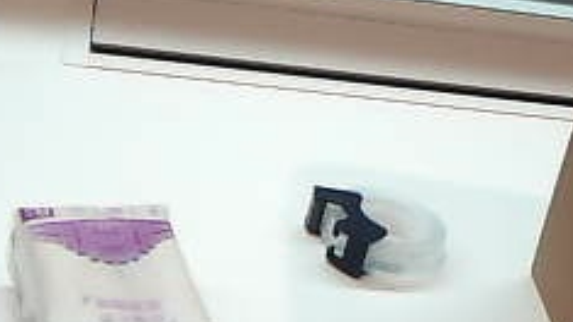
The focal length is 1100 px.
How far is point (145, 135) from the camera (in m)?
0.491
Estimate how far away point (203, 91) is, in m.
0.538
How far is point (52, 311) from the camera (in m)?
0.329
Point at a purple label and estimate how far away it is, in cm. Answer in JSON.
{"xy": [106, 242], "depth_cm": 36.1}
